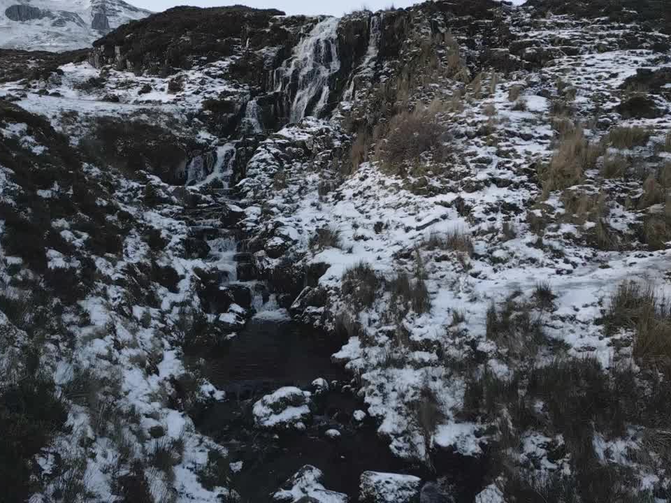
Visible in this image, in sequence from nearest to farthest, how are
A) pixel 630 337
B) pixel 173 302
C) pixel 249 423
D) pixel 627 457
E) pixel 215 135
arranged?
pixel 627 457 < pixel 630 337 < pixel 249 423 < pixel 173 302 < pixel 215 135

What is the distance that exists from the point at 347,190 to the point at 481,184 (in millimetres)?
4540

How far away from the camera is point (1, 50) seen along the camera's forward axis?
40308 millimetres

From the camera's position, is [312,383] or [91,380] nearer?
[91,380]

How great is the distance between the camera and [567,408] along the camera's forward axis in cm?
528

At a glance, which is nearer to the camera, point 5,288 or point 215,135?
point 5,288

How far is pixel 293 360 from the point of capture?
8.74 metres

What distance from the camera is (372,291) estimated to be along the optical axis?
8897 mm

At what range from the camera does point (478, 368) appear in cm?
642

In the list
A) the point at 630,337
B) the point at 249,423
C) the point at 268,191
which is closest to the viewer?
the point at 630,337

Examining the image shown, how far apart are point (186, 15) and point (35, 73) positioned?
13935 mm

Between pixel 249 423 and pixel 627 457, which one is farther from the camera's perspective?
pixel 249 423

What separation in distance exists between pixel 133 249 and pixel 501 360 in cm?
824

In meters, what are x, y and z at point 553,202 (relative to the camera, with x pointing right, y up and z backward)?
(4.57, 1.04, -9.01)

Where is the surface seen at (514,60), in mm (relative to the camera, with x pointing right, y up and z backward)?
(7116, 7620, -17110)

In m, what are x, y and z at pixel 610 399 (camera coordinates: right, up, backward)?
(3.29, -1.77, -5.12)

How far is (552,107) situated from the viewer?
41.7 feet

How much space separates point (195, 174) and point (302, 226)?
6999 mm

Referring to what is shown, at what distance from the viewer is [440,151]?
11.9m

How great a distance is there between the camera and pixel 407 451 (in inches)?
239

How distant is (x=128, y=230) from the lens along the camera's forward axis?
10.8 metres

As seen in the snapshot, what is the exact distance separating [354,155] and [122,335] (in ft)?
32.7

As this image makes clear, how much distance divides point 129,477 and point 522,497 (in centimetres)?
441
